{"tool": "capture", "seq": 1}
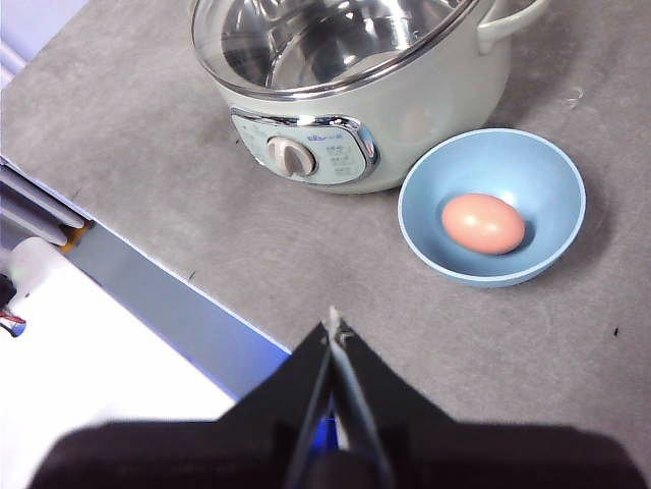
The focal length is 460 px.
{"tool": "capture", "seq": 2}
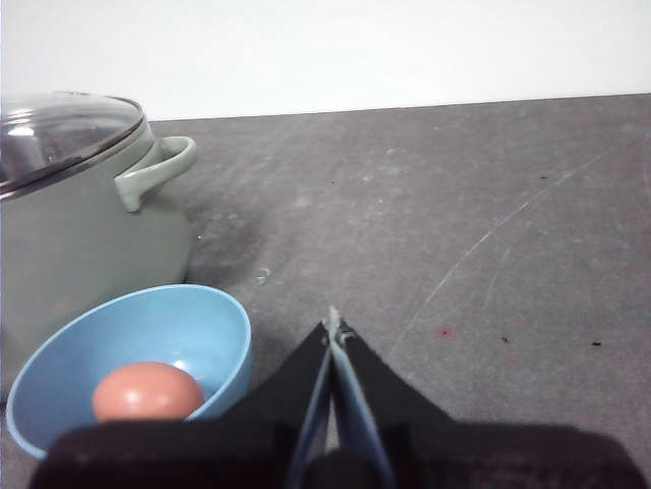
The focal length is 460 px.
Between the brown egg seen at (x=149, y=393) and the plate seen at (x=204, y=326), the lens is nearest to the brown egg.
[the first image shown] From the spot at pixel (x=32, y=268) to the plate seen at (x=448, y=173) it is 44 centimetres.
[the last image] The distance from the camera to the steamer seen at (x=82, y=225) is 27 centimetres.
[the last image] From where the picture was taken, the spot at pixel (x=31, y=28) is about 82 centimetres away.
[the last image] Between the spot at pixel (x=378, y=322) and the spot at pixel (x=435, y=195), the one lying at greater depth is the spot at pixel (x=435, y=195).
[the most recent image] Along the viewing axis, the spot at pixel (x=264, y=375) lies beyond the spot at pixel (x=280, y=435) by 23 centimetres.
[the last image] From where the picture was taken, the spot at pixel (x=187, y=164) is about 30 centimetres away.
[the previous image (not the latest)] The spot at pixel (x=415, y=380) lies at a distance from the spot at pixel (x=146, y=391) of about 23 centimetres.
